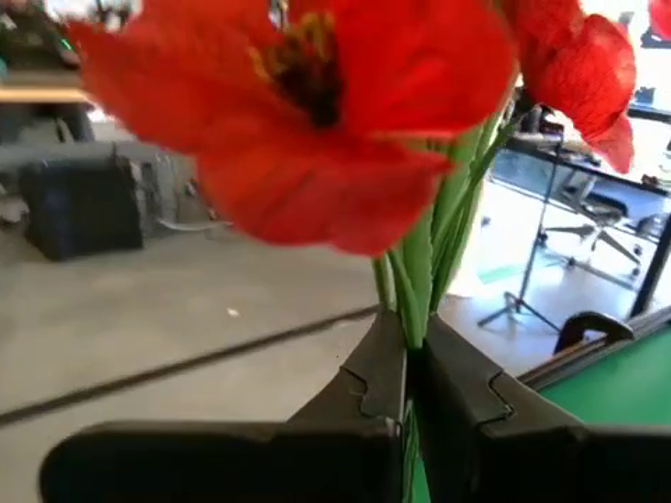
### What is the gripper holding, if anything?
A bunch of red flowers by their stems

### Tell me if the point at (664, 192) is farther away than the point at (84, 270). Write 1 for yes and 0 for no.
0

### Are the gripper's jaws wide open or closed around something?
The jaws are closed around something.

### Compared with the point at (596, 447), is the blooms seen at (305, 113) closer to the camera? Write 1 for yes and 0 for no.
0

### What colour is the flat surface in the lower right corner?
Green

